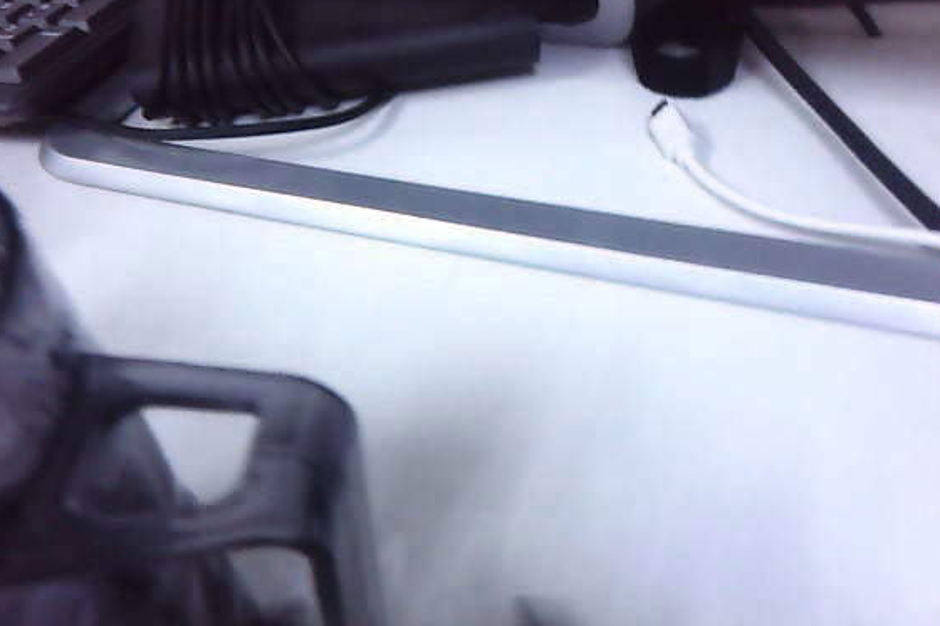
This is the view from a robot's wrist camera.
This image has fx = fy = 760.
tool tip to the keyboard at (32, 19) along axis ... 240 mm
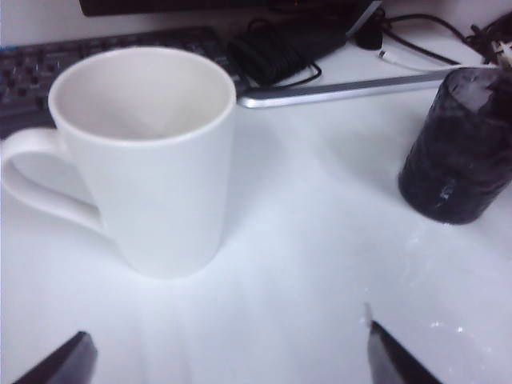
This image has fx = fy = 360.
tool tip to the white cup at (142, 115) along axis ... 150 mm
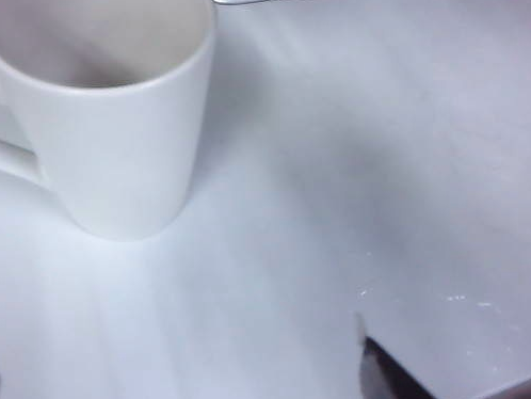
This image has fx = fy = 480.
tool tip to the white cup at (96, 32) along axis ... 160 mm
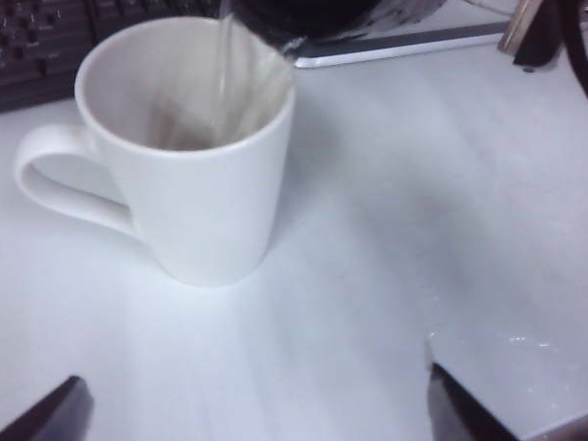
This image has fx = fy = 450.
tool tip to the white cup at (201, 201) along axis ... 93 mm
